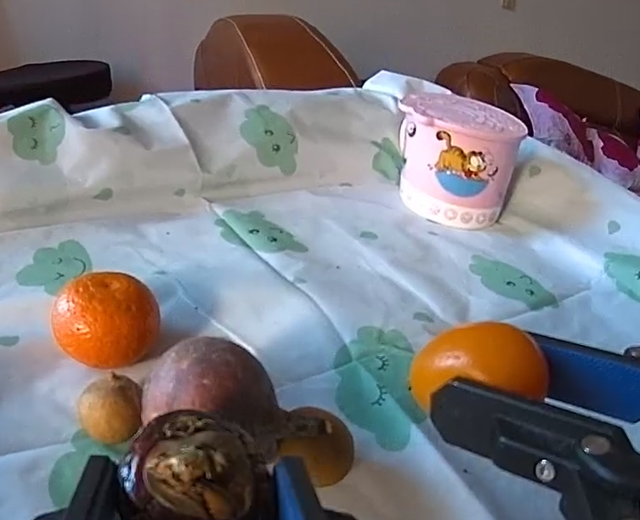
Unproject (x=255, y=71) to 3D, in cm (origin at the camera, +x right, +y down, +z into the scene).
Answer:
(-14.2, -47.8, 125.2)

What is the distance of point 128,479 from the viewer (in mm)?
96

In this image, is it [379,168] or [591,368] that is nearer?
[591,368]

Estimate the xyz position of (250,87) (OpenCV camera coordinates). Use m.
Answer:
(-0.161, -0.448, 1.290)

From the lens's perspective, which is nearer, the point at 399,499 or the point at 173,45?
the point at 399,499

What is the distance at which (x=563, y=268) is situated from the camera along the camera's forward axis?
35.7cm

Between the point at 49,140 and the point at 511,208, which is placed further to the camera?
the point at 511,208

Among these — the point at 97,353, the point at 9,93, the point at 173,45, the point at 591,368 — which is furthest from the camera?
the point at 173,45

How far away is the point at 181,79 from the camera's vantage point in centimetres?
229.3

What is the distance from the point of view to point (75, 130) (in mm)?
331

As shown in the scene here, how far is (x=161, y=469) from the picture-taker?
95 mm

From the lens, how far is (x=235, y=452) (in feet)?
0.343

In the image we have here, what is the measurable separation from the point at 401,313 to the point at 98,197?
208 mm

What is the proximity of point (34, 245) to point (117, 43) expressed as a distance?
2217 mm

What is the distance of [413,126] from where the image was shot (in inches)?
15.04

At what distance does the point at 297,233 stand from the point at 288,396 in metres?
0.149

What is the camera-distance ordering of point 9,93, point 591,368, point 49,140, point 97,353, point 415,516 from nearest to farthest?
point 591,368 → point 415,516 → point 97,353 → point 49,140 → point 9,93

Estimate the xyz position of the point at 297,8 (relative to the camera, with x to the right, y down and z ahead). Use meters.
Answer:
(-0.047, -1.193, 2.263)

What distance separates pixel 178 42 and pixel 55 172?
2.160 meters

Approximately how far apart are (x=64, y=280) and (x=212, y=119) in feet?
0.615

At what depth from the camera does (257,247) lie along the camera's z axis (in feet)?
1.009

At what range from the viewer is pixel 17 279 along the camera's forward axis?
25.1cm

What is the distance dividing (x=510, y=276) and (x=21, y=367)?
0.962 feet
